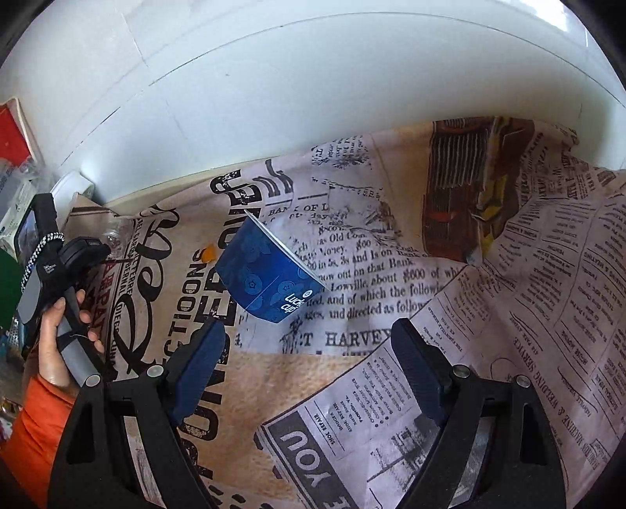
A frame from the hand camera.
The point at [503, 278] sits 12cm from the camera.
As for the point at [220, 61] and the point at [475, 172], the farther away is the point at [475, 172].
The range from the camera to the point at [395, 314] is 14cm.
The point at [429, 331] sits 13cm from the camera.
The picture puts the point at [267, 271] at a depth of 12cm.
